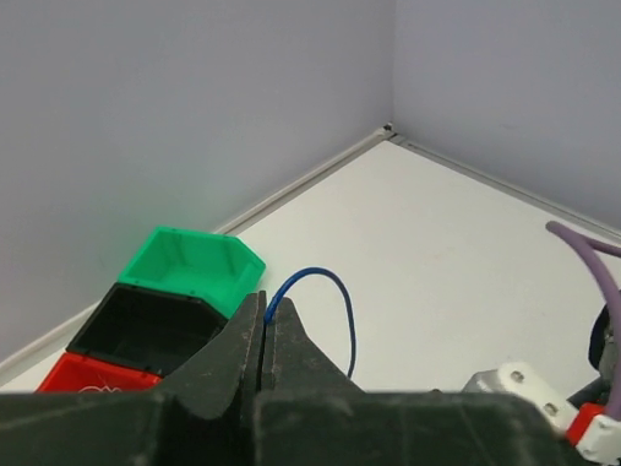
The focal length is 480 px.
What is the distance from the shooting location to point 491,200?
847 mm

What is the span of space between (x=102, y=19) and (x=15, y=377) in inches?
19.88

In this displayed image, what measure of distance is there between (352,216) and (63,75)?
492mm

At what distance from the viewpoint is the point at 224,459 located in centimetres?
5.0

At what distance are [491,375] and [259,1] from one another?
2.117 feet

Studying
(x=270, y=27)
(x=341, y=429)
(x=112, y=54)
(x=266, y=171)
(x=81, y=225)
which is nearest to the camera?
(x=341, y=429)

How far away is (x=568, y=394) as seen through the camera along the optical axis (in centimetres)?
57.5

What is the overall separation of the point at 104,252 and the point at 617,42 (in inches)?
31.22

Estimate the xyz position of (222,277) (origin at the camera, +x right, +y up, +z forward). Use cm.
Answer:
(-14.2, -7.2, 76.2)

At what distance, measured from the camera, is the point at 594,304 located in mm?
666

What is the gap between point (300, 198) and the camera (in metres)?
0.898

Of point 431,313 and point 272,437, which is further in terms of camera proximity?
point 431,313

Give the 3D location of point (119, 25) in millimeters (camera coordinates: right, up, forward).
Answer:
(-236, 256, 586)

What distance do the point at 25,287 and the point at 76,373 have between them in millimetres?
166

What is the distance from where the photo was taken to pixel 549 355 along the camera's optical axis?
61.5 cm

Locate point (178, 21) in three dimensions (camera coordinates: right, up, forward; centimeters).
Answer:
(-17.6, 28.0, 63.6)

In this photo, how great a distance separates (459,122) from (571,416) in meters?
0.800

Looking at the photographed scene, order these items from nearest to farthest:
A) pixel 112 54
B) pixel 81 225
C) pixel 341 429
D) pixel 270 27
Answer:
pixel 341 429
pixel 112 54
pixel 81 225
pixel 270 27

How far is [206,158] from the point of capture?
30.50 inches

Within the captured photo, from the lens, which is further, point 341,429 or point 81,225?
point 81,225

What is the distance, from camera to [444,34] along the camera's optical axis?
0.871 meters

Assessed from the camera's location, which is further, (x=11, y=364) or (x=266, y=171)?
(x=266, y=171)

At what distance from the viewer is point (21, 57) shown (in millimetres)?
527
